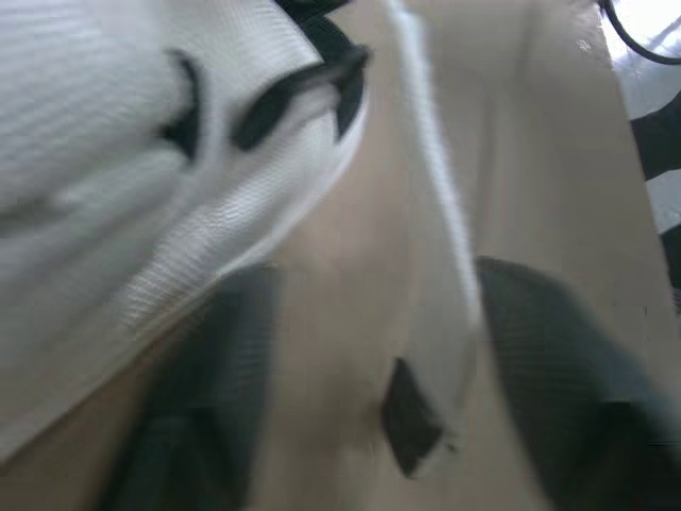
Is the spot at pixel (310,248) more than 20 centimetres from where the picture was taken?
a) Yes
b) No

b)

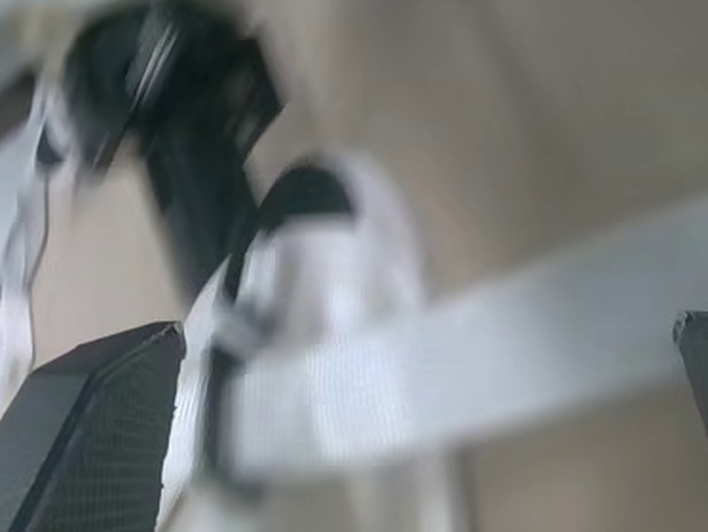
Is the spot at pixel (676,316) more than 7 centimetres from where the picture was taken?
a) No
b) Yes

b)

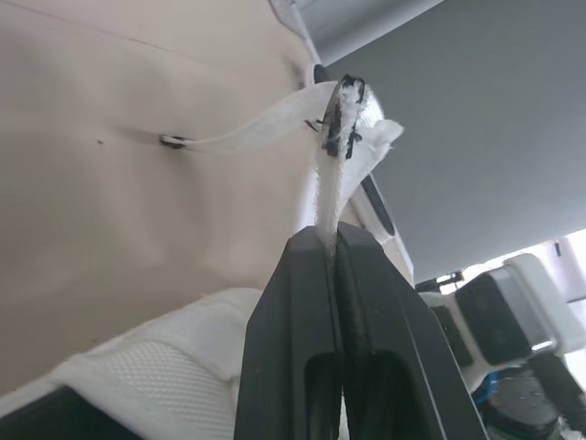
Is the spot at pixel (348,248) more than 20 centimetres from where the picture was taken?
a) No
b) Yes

a)

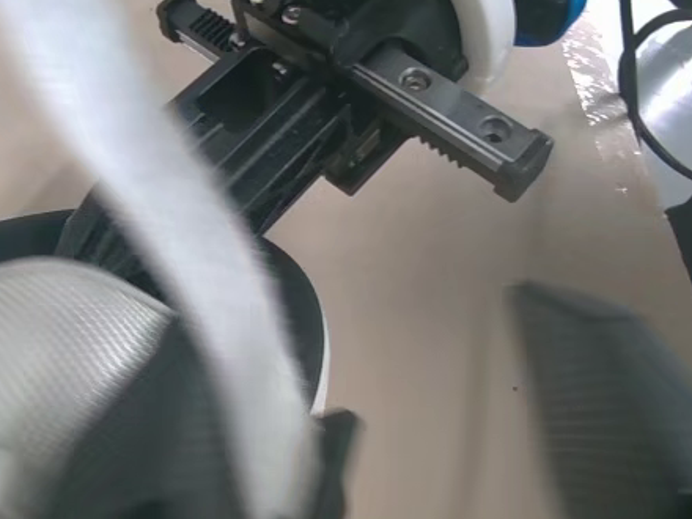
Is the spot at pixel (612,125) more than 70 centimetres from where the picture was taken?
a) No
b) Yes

a)

